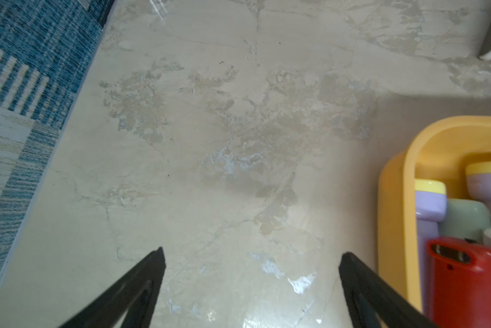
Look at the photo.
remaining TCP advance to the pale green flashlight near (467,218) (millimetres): 54
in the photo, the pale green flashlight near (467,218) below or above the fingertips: above
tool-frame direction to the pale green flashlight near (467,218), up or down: down
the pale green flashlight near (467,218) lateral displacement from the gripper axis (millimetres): right: 180
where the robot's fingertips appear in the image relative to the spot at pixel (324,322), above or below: above
